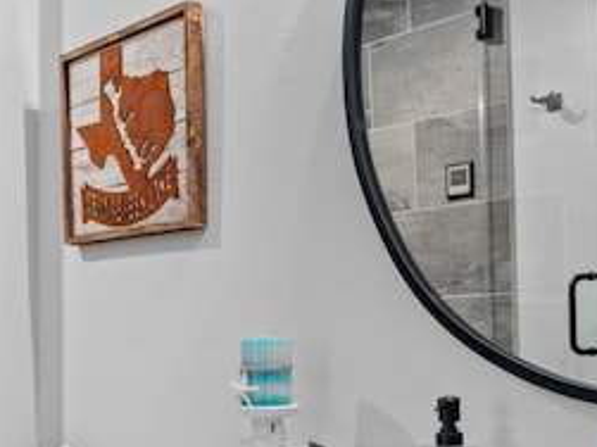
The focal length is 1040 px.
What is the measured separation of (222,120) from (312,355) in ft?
1.39

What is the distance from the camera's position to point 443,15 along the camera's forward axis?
1.30m

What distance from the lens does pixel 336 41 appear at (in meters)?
1.46

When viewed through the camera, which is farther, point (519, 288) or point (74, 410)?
point (74, 410)

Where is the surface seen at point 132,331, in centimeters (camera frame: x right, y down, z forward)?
(-29, 19, 180)

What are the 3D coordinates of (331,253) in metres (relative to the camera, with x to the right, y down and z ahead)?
(0.05, 0.04, 1.44)

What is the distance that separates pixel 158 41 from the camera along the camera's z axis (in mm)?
1754

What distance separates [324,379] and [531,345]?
35 centimetres

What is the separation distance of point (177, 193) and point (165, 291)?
167 mm

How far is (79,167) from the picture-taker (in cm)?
191

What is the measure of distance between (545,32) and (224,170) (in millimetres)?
608

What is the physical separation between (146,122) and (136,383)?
0.45 meters

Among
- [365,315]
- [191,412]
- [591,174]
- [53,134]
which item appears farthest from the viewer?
[53,134]

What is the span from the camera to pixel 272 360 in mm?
1373

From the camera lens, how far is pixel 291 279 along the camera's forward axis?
150 centimetres

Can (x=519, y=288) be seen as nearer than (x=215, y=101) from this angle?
Yes

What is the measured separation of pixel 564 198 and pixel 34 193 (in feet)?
3.98

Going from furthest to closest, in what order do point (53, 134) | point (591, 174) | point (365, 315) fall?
point (53, 134)
point (365, 315)
point (591, 174)

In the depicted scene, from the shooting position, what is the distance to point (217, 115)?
1.66m

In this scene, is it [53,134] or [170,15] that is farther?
[53,134]

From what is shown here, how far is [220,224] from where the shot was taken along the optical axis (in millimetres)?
1636

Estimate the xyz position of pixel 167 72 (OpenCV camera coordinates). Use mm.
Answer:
(-215, -246, 1729)

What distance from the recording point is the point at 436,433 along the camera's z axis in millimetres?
1246
